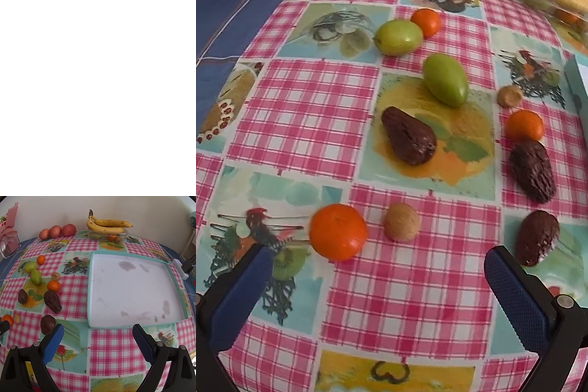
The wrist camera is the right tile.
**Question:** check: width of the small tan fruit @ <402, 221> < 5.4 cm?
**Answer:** Yes.

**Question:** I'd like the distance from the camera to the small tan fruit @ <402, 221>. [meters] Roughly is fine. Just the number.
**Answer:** 0.16

